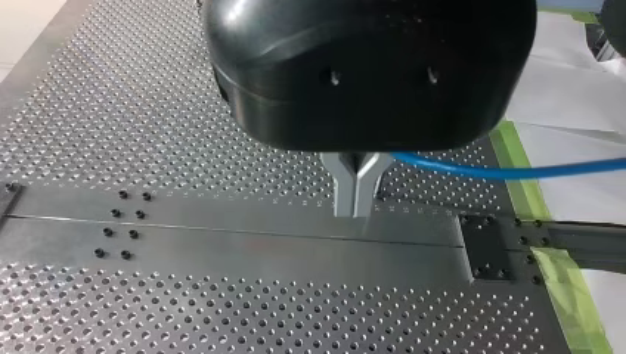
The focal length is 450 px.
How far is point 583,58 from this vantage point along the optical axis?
0.956m

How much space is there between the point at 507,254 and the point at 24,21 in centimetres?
92.8

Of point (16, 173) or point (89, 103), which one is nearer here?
point (16, 173)

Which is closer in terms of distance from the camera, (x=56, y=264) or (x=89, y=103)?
(x=56, y=264)

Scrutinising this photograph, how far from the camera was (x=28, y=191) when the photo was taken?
22.84 inches

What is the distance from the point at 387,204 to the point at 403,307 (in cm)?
15.4

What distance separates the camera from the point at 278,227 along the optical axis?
0.577 meters

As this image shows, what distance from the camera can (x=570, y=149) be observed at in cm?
72.8

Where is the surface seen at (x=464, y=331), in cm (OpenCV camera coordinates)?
(16.4, 15.8, 50.6)

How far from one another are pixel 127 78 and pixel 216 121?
0.182 metres

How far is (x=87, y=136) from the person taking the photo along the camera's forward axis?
0.654 m

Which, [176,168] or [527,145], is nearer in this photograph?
[176,168]

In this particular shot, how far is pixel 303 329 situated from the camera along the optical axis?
49.1cm

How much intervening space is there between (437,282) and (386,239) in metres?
0.082

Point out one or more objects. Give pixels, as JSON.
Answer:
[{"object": "cable", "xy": [502, 171]}]

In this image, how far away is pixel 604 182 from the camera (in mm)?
686

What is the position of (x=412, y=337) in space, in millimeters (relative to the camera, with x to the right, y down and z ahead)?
(104, 161, 496)

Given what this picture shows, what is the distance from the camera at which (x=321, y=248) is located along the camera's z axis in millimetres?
562
